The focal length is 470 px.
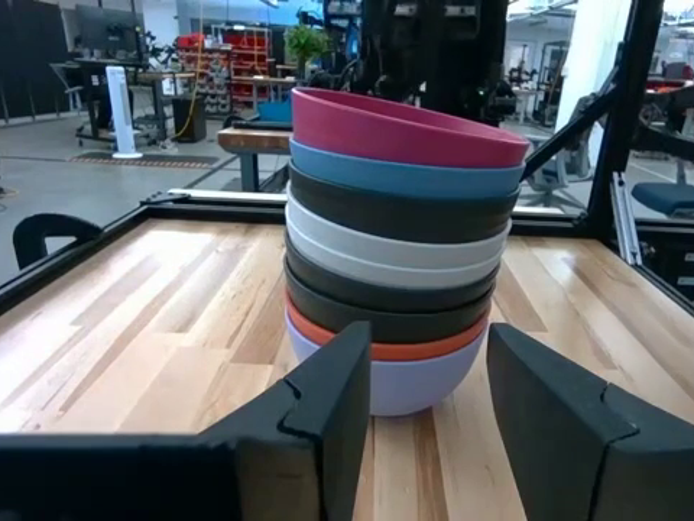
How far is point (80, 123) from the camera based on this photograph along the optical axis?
21.329 ft

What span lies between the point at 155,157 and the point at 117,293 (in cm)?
538.1

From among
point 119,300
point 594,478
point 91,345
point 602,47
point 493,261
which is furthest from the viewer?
point 602,47

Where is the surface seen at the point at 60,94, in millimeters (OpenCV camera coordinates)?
(-3380, -1962, 5891)

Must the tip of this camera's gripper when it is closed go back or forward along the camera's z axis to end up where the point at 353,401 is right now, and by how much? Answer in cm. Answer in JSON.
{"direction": "back", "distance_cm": 2.7}

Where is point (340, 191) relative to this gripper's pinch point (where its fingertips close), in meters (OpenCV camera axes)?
(-0.024, -0.054, 0.129)

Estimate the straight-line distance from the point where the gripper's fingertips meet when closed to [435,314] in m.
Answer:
0.155

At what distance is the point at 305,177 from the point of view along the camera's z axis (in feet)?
0.814

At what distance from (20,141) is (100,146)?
0.810 m

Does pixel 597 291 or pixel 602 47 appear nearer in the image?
pixel 597 291

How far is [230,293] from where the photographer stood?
0.540 meters

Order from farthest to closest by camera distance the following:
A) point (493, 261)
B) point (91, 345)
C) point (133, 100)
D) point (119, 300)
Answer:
point (133, 100) > point (119, 300) > point (91, 345) > point (493, 261)

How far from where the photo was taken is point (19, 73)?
543.0cm

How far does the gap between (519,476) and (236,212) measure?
0.741 metres

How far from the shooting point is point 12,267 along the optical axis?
2.783 meters

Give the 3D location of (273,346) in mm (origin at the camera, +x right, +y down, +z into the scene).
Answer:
(-67, 80, 443)

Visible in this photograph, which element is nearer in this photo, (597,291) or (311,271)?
(311,271)

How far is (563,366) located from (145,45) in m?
6.395

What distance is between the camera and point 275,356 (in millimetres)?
428

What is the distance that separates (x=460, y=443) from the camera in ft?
1.073

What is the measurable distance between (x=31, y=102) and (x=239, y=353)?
6.529 m

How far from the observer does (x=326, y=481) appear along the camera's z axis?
6.2 cm

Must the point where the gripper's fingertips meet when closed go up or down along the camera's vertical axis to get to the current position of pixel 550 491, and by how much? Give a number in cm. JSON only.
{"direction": "down", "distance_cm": 1.8}

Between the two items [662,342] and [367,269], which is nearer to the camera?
[367,269]

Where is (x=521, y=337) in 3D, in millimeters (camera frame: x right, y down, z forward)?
(36, 16, 93)

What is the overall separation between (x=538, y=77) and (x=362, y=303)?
5188 mm

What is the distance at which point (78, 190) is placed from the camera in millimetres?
4187
